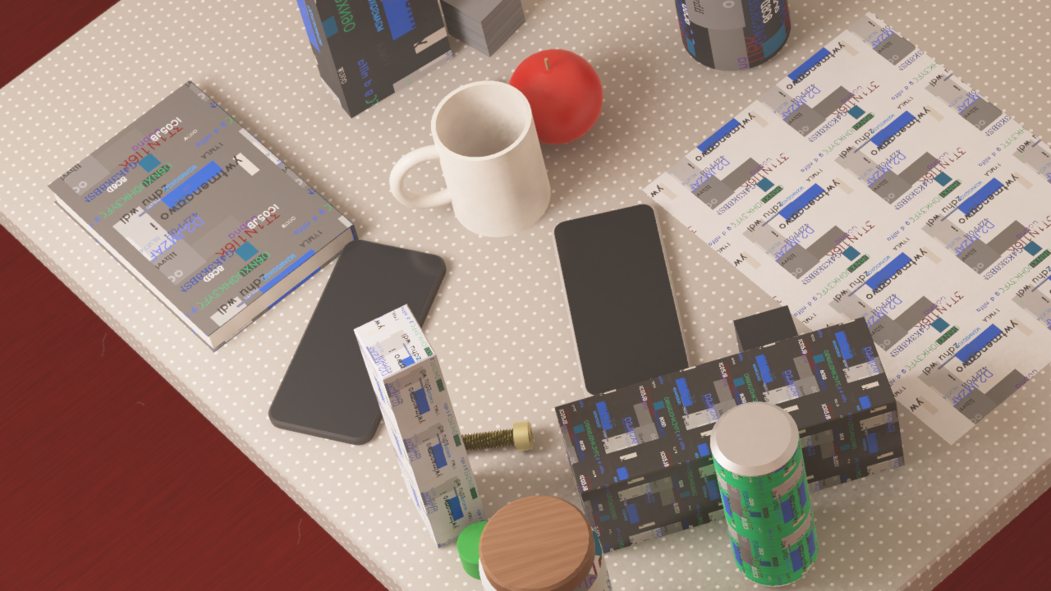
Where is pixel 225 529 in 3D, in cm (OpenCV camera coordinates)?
(-26.2, 20.4, 325.8)

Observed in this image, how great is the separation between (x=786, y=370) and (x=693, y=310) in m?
0.143

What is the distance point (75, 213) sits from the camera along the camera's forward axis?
100.52 inches

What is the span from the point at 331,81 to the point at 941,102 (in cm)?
41.9

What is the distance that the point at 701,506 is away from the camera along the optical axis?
2332 mm

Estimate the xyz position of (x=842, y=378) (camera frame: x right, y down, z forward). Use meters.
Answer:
(0.196, 0.051, 2.308)

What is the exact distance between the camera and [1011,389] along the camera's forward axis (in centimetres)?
237.2

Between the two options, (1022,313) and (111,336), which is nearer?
(1022,313)

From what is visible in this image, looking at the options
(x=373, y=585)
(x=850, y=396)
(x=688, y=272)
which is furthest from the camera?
(x=373, y=585)

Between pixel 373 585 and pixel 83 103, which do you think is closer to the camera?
pixel 83 103

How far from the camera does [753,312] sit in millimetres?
2439

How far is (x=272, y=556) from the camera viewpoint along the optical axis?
3.234 meters

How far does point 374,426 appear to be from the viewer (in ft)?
7.955

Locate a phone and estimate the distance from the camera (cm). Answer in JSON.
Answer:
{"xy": [330, 347], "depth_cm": 246.6}

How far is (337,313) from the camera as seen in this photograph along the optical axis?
8.141ft

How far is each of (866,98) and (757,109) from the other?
74 millimetres

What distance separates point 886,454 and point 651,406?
151mm

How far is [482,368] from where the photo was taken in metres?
2.446
